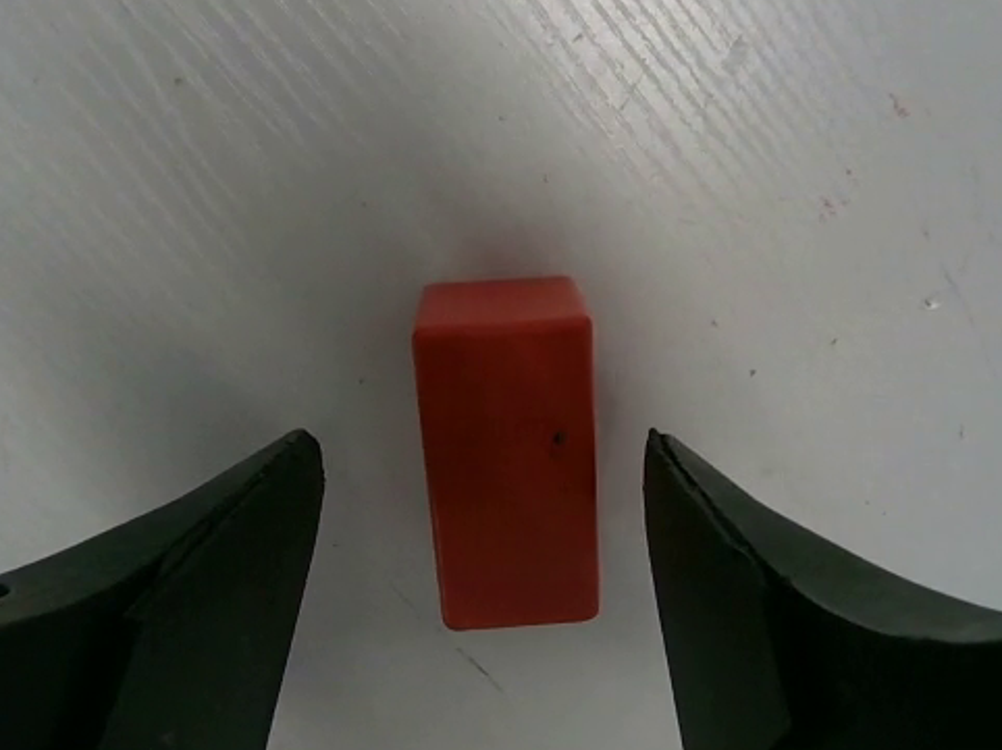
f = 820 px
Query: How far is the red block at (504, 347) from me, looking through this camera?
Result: Roughly 5in from the viewpoint.
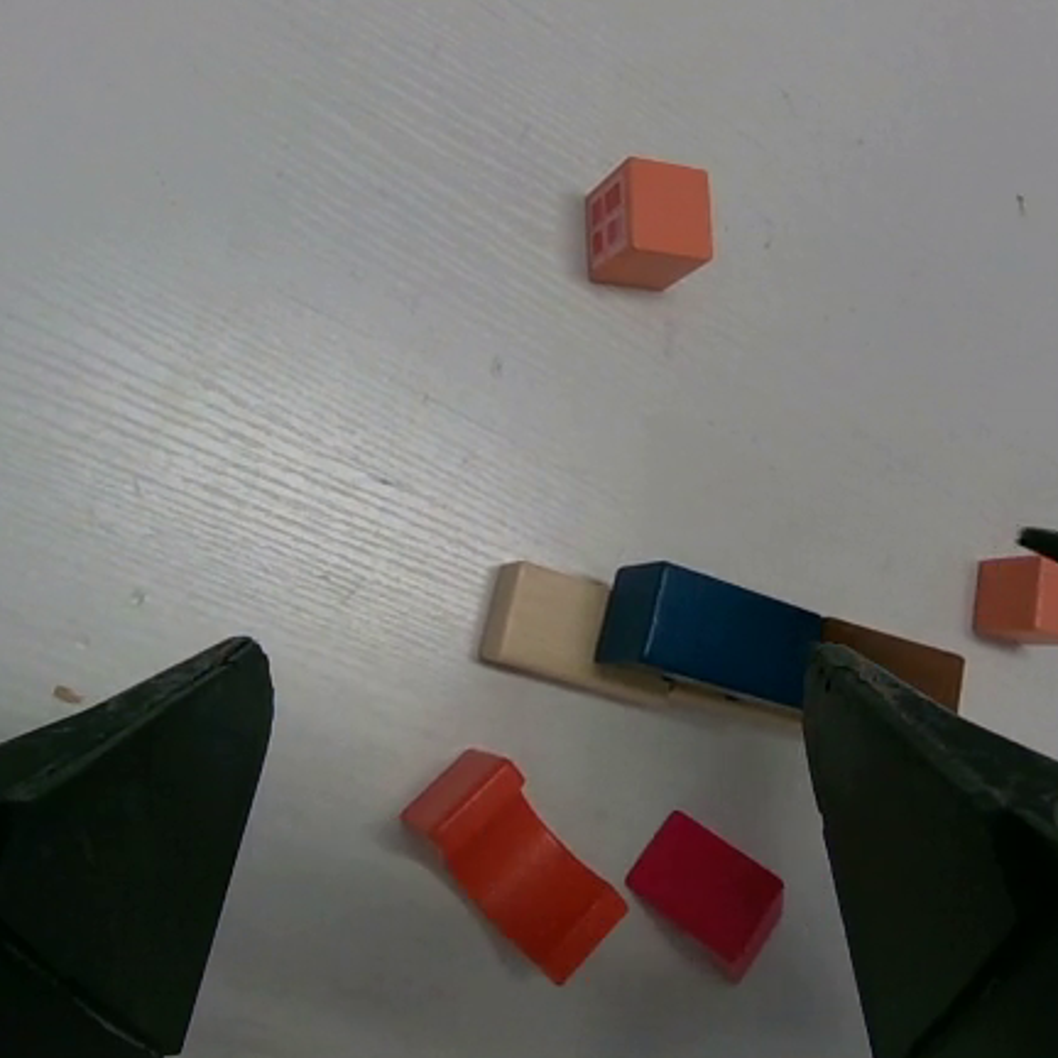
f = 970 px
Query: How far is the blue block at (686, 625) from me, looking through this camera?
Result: Roughly 11in from the viewpoint.
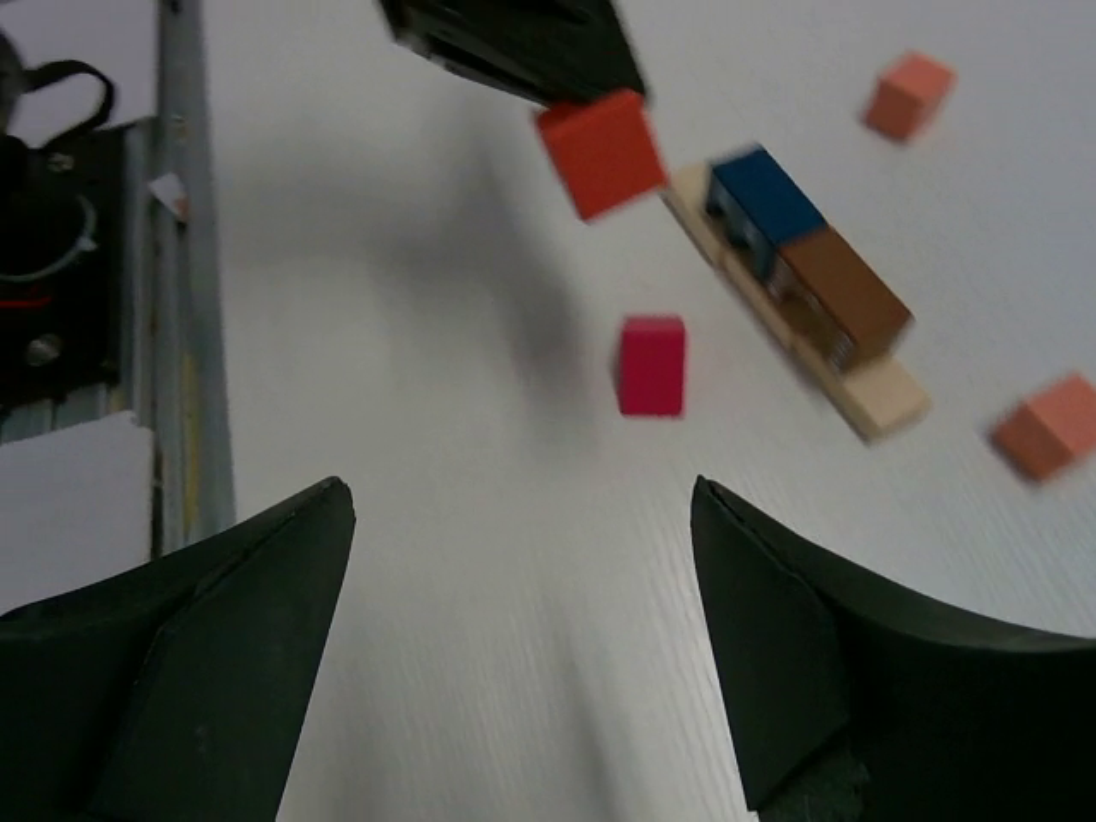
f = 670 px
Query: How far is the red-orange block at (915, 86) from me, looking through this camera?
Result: Roughly 14in from the viewpoint.
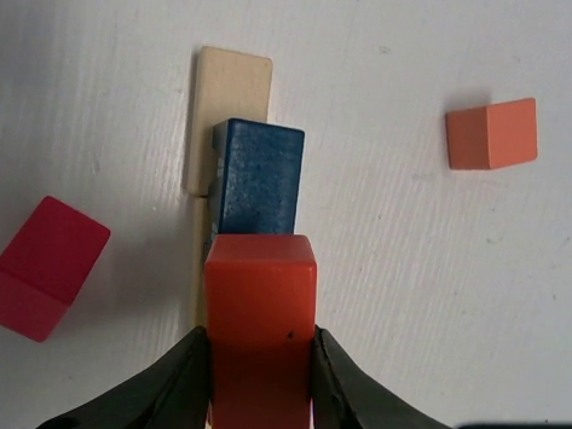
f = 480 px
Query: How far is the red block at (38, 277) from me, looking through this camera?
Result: Roughly 7in from the viewpoint.
